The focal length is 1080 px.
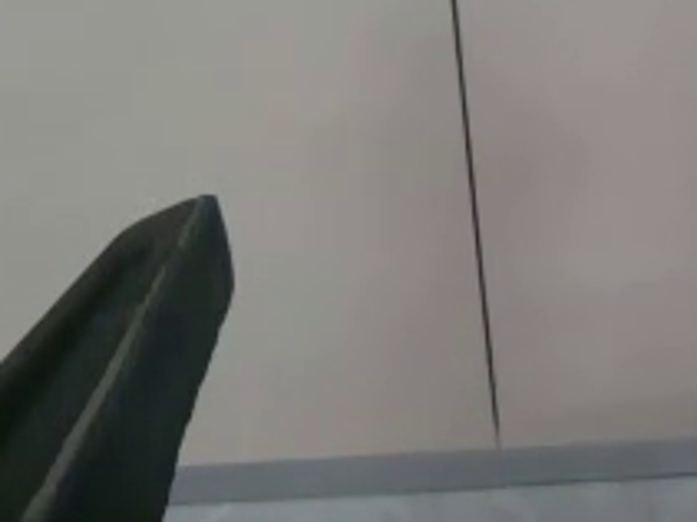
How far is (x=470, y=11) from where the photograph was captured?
584mm

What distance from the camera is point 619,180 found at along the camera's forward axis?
0.65m

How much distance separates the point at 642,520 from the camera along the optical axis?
2.817 feet

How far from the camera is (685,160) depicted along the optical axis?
629 millimetres

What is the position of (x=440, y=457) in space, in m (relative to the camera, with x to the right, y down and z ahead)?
(0.076, 0.156, 0.858)

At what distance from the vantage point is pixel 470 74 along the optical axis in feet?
2.00

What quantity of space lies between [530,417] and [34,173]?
37.5 centimetres

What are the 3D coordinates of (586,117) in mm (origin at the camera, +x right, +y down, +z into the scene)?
(139, -84, 618)

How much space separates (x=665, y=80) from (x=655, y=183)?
0.07 m

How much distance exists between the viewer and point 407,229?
2.249 ft

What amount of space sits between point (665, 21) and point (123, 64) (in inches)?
11.67

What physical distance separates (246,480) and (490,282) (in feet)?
1.06

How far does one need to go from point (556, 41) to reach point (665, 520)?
0.45 m

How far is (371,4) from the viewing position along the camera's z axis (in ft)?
1.93

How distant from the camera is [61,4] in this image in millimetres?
603

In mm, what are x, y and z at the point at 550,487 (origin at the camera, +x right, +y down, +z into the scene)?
(170, 190, 891)

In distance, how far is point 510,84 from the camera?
0.61 m
